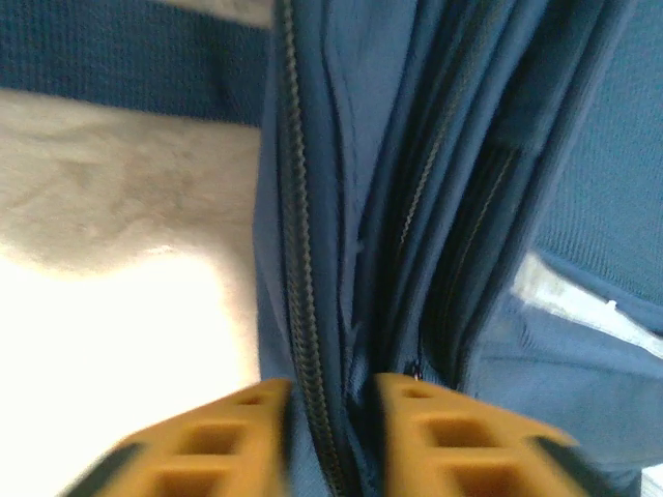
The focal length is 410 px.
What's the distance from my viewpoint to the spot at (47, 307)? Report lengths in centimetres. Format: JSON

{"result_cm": 10.4}

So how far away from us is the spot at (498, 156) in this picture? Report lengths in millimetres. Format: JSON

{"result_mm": 114}

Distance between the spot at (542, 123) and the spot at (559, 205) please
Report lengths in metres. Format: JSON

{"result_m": 0.053}

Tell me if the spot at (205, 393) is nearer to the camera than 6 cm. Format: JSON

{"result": false}

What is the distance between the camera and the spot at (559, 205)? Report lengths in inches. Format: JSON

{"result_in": 5.9}

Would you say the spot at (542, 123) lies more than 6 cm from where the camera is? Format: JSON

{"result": true}

